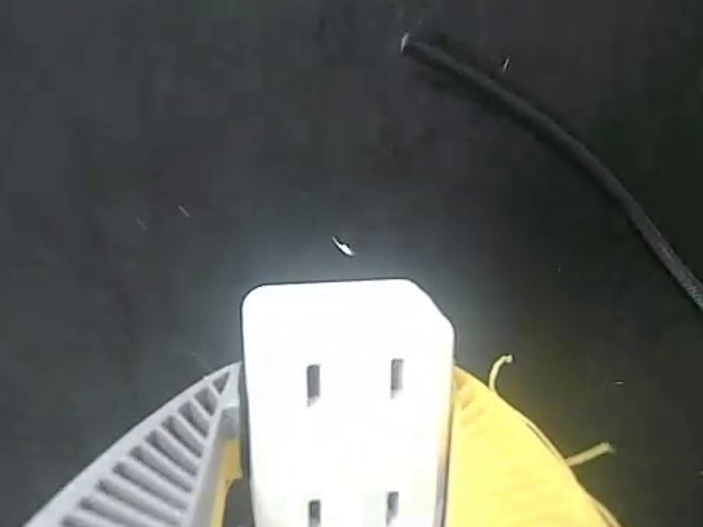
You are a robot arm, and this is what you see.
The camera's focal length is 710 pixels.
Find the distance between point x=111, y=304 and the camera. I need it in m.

0.225 m.

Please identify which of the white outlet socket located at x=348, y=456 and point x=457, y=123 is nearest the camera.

The white outlet socket located at x=348, y=456.

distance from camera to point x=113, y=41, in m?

0.215 m.

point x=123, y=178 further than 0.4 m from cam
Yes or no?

No.

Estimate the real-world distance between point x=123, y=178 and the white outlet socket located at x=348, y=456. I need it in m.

0.133 m.

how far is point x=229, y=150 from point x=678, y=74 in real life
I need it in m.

0.129 m.

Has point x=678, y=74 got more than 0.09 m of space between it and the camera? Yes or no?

Yes.

